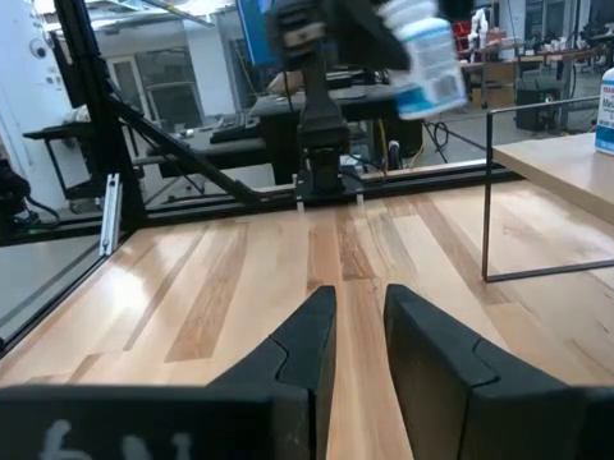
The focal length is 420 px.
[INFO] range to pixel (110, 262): 65 centimeters
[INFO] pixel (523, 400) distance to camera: 5 centimeters
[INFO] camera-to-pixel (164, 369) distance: 38 centimeters
